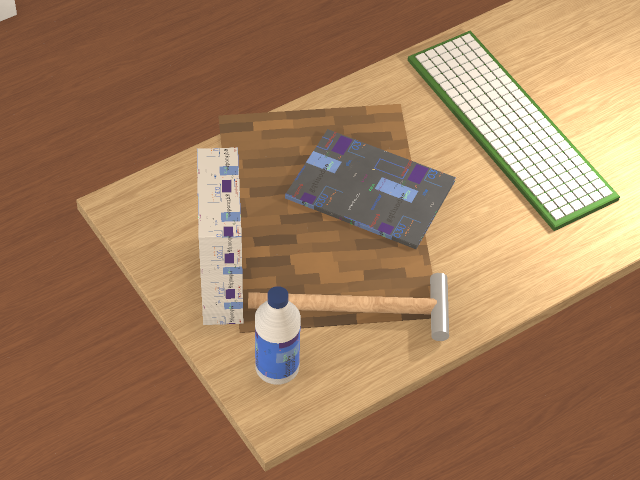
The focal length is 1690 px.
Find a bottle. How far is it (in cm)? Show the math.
Position in the image: (277, 338)
Edge pixels: (255, 335), (299, 335)
Span in the image = 299 − 255 = 44 px
True span ≈ 6.3 cm
Distance from the camera = focal length × true span ÷ span in the image = 1690 × 6.3 ÷ 44 = 242.0 cm
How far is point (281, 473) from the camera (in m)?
3.239
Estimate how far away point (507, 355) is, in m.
3.420
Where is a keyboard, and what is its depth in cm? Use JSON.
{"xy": [513, 130], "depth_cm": 280.8}
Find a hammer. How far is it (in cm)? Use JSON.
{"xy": [378, 304], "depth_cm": 257.1}
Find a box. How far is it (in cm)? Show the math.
Position in the image: (220, 235)
Edge pixels: (216, 148), (223, 323)
Span in the image = √((223 − 216)² + (323 − 148)²) = 175 px
True span ≈ 26.9 cm
Distance from the camera = focal length × true span ÷ span in the image = 1690 × 26.9 ÷ 175 = 259.8 cm
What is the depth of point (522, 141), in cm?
279.4
